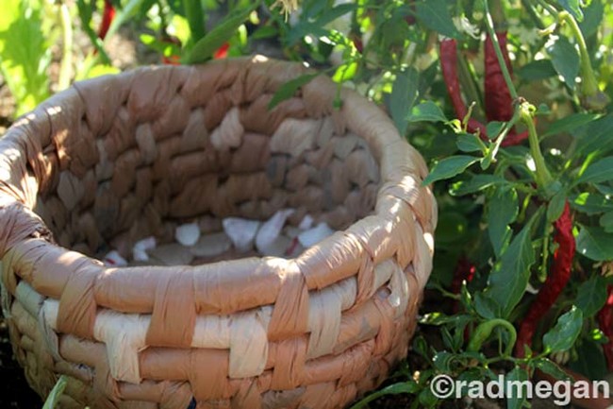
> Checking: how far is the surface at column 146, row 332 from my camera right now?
Its depth is about 87.3 centimetres.
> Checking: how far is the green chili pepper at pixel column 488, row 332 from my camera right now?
Its depth is about 94.3 centimetres.
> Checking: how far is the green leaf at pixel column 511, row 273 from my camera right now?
Its depth is about 96.6 centimetres.
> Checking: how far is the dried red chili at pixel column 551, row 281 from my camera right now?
Its depth is about 101.7 centimetres.
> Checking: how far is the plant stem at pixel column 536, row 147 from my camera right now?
Its depth is about 95.6 centimetres.
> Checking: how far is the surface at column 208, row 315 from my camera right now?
Its depth is about 87.7 centimetres.
